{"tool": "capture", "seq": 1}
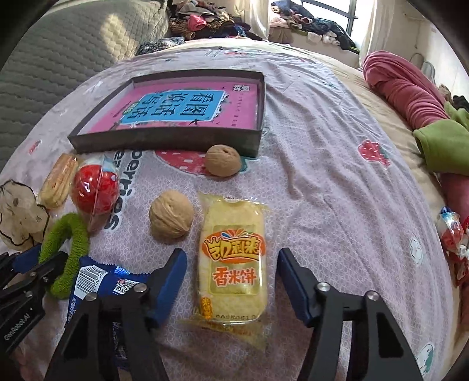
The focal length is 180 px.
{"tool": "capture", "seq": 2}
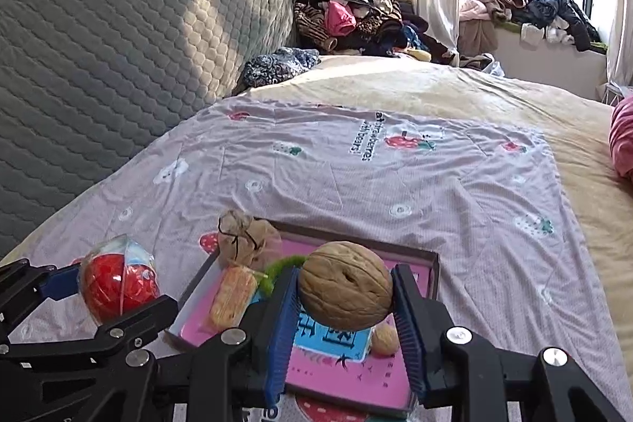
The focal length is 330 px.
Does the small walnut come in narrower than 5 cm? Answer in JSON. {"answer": true}
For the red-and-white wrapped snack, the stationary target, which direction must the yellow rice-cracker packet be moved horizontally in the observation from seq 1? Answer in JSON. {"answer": "left"}
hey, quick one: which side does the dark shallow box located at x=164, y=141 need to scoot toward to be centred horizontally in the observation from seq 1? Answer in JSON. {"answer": "right"}
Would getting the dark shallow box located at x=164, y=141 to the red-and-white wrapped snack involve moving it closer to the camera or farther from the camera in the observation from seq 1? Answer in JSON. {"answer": "closer"}
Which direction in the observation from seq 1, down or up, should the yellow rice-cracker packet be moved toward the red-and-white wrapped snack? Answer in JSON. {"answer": "up"}
